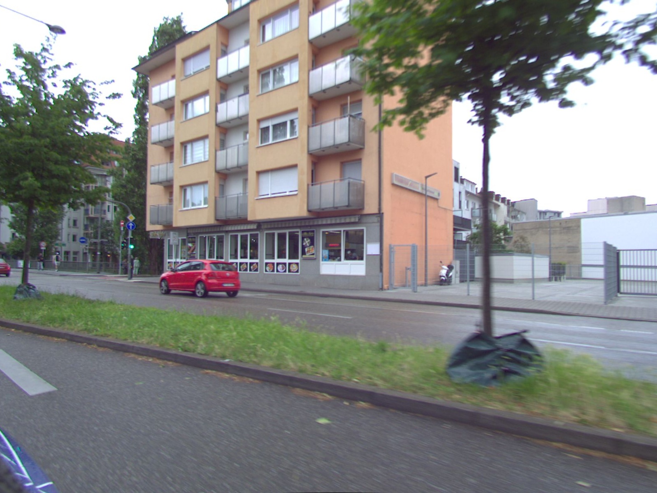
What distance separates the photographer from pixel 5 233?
7299 centimetres

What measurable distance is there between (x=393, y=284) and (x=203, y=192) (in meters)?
14.4

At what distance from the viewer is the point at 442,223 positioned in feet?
82.9

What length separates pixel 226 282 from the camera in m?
14.8

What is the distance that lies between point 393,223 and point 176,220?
51.8ft

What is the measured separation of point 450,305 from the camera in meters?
14.8

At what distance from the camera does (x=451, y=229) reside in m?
26.6

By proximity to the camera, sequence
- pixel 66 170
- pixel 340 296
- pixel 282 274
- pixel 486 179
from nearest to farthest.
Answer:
pixel 486 179, pixel 66 170, pixel 340 296, pixel 282 274

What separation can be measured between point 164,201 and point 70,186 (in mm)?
19935

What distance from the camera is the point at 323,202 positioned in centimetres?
2076

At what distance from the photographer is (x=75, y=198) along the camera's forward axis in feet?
37.9

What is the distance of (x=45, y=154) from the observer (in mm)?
10952

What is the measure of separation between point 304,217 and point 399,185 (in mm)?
5034

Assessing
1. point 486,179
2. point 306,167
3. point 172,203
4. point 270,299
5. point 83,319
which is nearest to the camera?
point 486,179

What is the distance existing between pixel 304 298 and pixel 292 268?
5426mm

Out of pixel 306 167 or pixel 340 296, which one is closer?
pixel 340 296

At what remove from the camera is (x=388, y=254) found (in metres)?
19.7

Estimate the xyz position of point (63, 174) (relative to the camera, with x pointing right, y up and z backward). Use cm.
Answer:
(-676, 178, -1058)

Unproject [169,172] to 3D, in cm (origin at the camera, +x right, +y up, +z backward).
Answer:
(-1155, 524, -2997)

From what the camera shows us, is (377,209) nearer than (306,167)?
Yes

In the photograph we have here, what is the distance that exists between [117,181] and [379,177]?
32149 millimetres

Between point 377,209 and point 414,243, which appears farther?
point 414,243

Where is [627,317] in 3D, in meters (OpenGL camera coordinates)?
(8.62, -1.98, -11.64)
